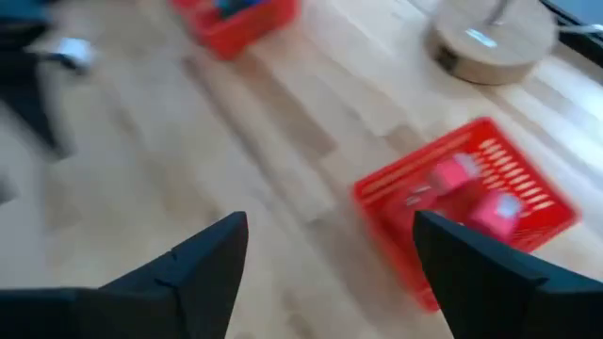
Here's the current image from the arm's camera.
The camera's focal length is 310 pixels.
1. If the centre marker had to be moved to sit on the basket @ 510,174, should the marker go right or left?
right
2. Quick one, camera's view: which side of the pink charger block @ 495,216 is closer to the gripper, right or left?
left
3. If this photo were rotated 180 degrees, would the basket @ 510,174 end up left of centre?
yes
